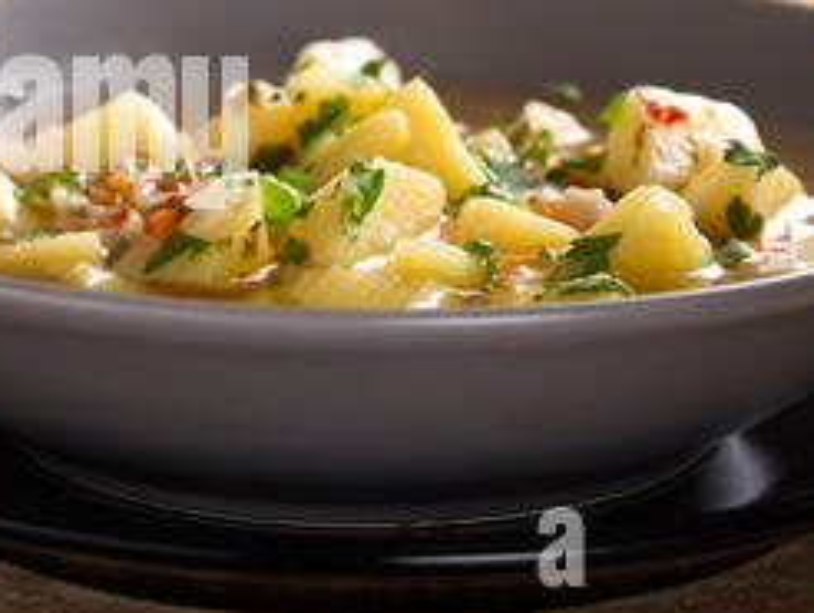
**What gripper opening do I need for the diced potato at [670, 137], in cm? Reply in plain English.**
Maybe 2.5 centimetres.

**Give me the depth of the diced potato at [670, 137]. (Unit: cm) Reply in plain English.**
Looks like 63.1 centimetres.

